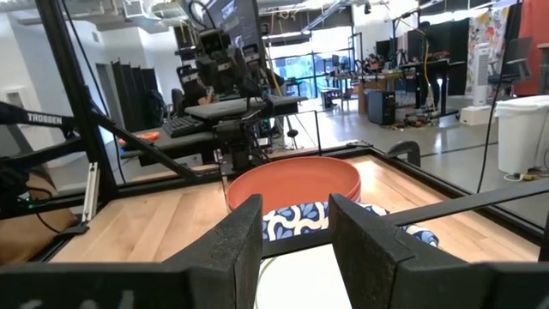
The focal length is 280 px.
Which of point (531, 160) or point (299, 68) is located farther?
point (299, 68)

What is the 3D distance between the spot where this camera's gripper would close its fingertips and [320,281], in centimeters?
18.0

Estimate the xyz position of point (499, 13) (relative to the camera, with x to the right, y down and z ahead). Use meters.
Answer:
(3.272, -2.058, 3.941)

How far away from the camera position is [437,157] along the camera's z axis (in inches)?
121.27

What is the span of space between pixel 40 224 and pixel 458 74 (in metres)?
5.783

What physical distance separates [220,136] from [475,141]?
3764 millimetres

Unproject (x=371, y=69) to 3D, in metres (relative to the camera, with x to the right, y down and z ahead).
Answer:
(1.879, -1.643, 5.229)

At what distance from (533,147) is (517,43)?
2.529 metres

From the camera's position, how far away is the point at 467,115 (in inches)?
166.87

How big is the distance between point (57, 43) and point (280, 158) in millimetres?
609

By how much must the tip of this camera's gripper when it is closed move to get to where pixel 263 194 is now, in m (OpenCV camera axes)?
(-0.024, 0.044, 0.354)

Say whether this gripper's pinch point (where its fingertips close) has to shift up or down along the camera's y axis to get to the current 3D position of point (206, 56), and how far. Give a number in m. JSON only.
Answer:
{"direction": "up", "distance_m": 0.229}

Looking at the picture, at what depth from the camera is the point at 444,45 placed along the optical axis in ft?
14.635

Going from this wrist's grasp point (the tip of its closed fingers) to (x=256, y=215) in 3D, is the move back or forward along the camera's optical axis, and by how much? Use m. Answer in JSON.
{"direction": "back", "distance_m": 0.024}

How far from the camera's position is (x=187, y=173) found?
2.432 ft

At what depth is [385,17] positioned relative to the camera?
506.5 cm

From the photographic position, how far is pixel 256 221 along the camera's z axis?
0.273 feet

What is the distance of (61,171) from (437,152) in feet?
17.361

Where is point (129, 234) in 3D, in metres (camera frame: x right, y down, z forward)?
(-0.278, 0.152, 0.537)

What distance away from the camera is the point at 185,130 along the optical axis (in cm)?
114.4

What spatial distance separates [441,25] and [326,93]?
215.2 cm

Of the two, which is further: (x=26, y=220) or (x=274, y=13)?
(x=274, y=13)

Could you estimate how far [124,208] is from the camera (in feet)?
2.192

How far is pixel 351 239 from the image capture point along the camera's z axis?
0.083m

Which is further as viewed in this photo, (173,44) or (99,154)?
(173,44)

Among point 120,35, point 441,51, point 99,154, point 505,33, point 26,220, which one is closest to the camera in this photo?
point 99,154

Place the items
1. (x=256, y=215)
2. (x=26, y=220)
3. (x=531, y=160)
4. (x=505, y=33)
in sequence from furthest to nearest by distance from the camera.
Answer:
(x=505, y=33), (x=531, y=160), (x=26, y=220), (x=256, y=215)
